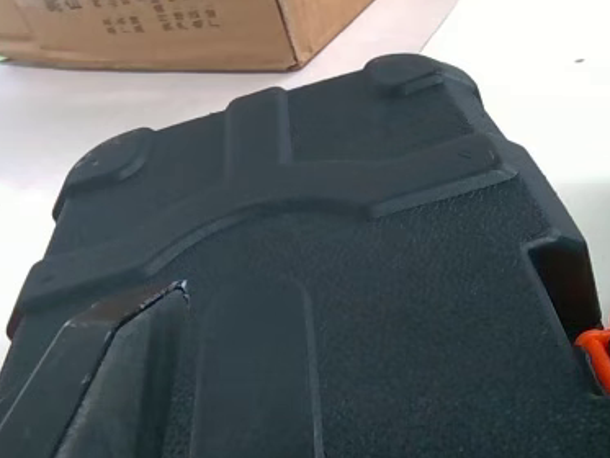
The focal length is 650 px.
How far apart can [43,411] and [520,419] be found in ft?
0.206

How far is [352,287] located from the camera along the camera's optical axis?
0.120m

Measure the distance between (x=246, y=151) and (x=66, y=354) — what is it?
103 millimetres

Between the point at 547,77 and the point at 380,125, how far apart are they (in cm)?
14.5

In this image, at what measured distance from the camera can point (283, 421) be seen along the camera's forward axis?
0.101m

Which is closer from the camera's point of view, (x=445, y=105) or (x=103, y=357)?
(x=103, y=357)

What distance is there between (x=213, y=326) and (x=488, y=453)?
0.057 metres

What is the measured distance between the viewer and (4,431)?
0.211ft

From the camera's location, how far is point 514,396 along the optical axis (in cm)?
9.3

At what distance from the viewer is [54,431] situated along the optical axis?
6.3cm

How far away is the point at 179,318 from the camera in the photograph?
10.1 cm

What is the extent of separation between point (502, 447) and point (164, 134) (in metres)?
0.136

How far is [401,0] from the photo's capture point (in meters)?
0.385

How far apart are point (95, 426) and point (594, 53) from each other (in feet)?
0.907

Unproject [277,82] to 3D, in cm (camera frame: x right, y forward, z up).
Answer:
(-1.4, 35.0, 7.7)

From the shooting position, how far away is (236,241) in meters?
0.142

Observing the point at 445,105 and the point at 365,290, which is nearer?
the point at 365,290

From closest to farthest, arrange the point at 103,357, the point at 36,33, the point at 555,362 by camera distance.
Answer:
the point at 103,357 < the point at 555,362 < the point at 36,33

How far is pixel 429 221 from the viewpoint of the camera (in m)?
0.128

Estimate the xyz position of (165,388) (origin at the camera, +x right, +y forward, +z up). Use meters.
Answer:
(-0.020, 0.094, -0.023)

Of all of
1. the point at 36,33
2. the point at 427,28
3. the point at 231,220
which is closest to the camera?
the point at 231,220

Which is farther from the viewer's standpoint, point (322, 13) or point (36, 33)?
point (36, 33)

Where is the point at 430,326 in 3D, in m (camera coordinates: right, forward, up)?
(0.021, 0.108, -0.016)
